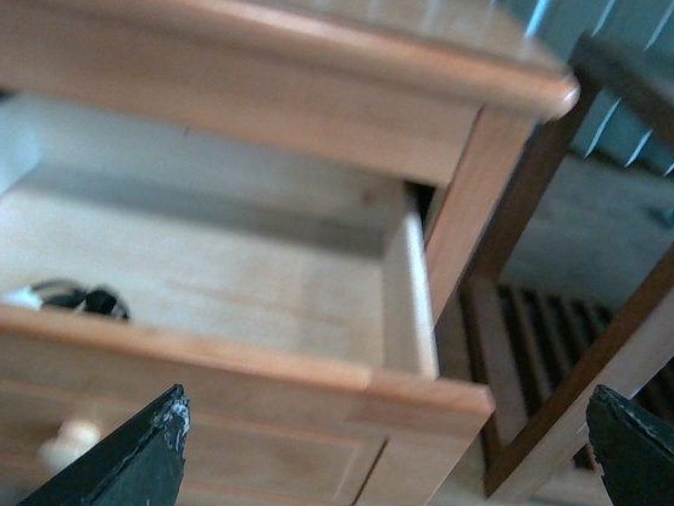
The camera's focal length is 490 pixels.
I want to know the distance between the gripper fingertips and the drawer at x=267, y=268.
31.7cm

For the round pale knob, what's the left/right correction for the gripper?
left 13.2cm

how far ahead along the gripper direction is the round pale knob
8.7cm

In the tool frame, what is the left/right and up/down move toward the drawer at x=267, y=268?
left 7.0cm, then down 12.1cm

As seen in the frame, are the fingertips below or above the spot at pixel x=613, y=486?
above

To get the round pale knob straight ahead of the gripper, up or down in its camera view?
down

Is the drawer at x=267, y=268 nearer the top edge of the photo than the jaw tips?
yes

